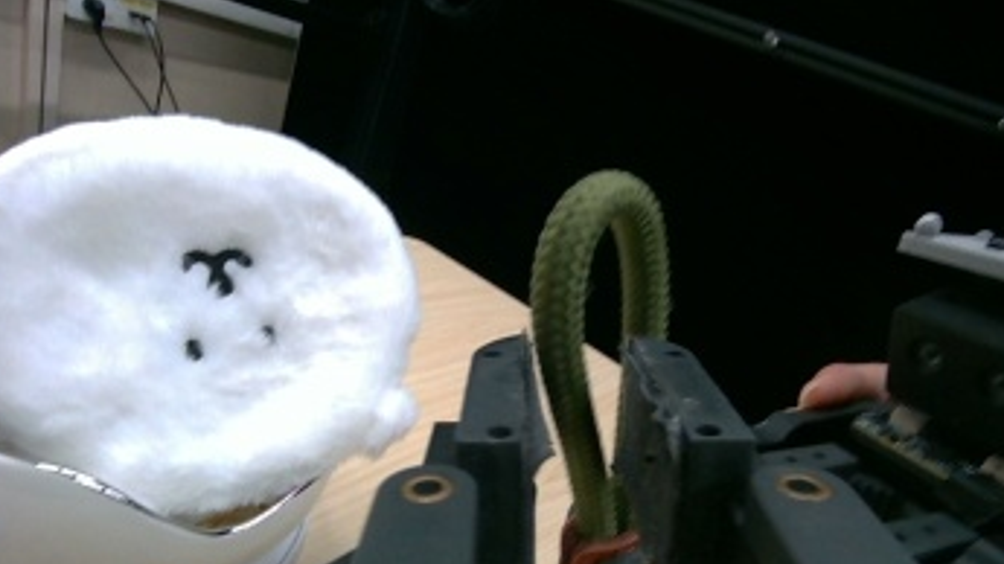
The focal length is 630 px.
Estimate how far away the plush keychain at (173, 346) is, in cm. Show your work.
Physical span ≈ 12.2 cm
Opposite edges: (173, 117), (173, 513)
Span in pixels = 513 - 117 = 396 px
Depth = focal length * physical span / span in pixels = 630 * 12.2 / 396 = 19.4 cm
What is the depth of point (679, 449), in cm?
7.7
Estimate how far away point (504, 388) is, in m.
0.090
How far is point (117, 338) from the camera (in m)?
0.185
